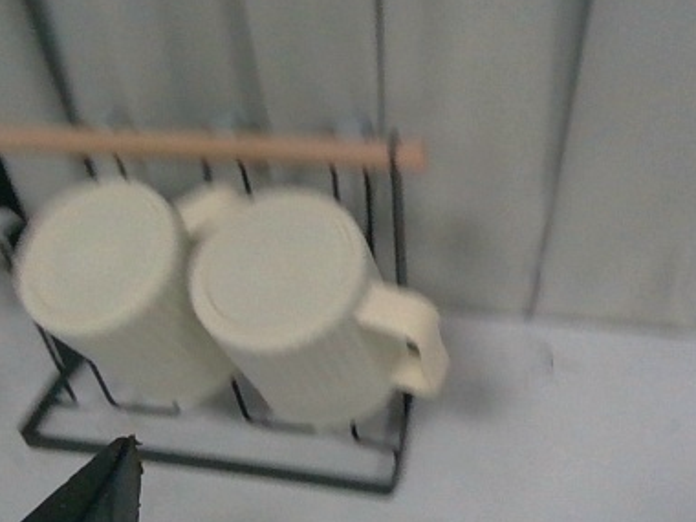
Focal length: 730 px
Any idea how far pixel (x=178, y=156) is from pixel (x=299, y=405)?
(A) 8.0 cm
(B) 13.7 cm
B
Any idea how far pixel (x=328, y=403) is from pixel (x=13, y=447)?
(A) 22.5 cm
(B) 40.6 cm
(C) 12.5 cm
A
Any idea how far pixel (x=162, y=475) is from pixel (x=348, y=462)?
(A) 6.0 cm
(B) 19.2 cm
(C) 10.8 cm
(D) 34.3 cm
C
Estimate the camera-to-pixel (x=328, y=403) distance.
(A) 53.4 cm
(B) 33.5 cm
B
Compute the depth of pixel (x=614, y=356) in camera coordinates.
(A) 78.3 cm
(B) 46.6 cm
B
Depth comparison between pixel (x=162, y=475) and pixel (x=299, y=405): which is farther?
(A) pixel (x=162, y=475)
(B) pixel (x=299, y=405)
A
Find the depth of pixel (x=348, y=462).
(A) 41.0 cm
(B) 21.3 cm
A
